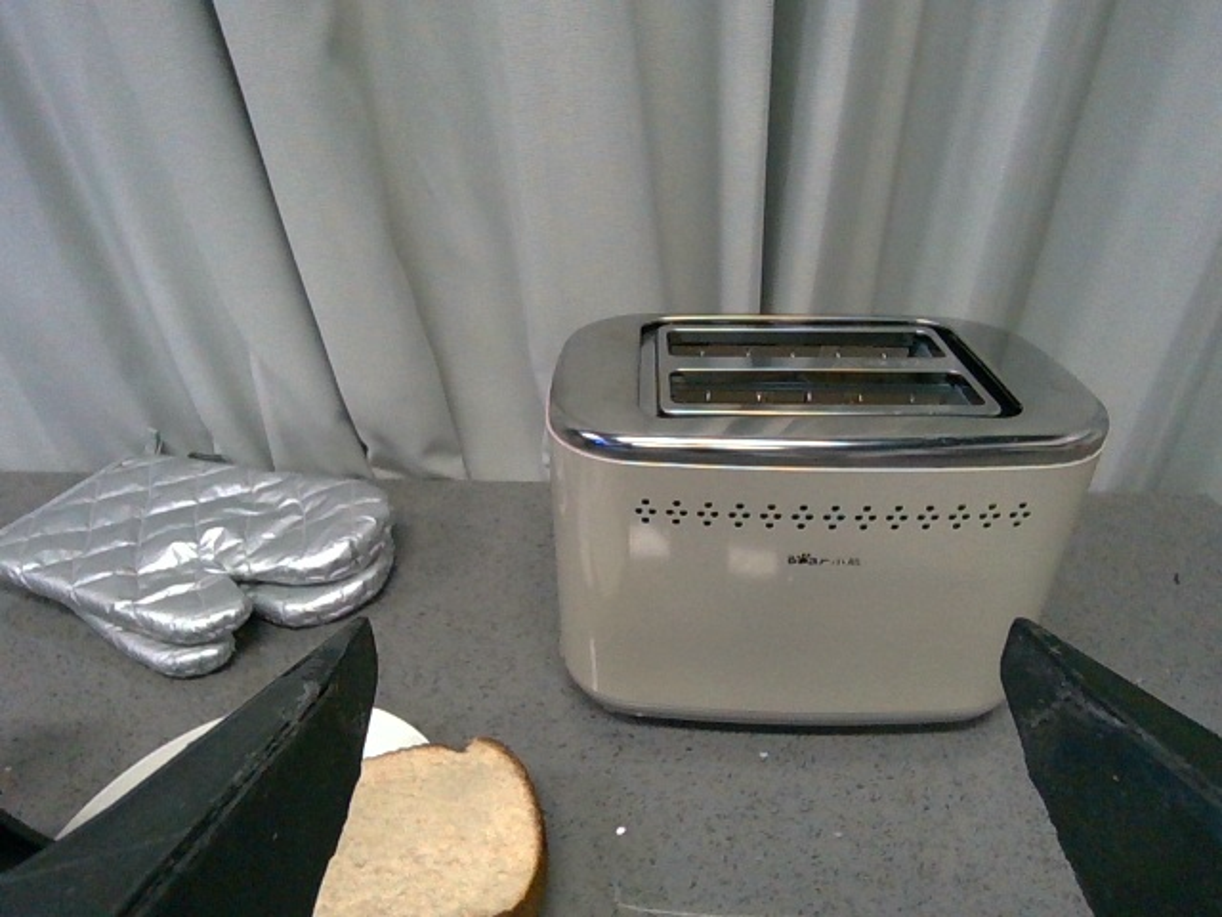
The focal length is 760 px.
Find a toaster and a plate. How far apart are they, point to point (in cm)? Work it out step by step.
Toaster: pixel (812, 514), depth ≈ 32.9 cm
Plate: pixel (388, 734), depth ≈ 39.6 cm
Offset across the image ≈ 23.6 cm
Depth offset = 39.6 - 32.9 = 6.7 cm
Total distance = √(offset across the image² + depth offset²) = √(23.6² + 6.7²) = 24.5 cm
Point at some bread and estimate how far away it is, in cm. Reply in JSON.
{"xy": [443, 830], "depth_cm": 33.0}
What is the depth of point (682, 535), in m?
0.34
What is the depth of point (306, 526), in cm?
50.6
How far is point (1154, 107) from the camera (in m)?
0.49
